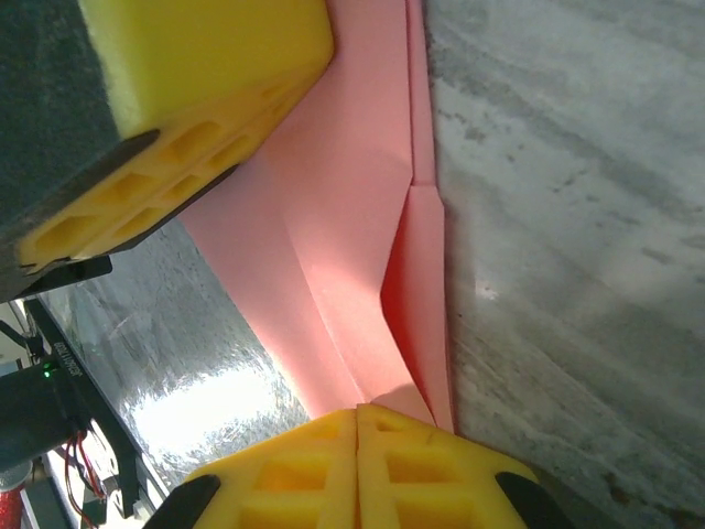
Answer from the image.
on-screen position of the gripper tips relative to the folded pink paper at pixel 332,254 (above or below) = below
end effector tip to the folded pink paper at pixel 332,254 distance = 3.8 centimeters
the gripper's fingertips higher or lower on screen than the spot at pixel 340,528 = higher
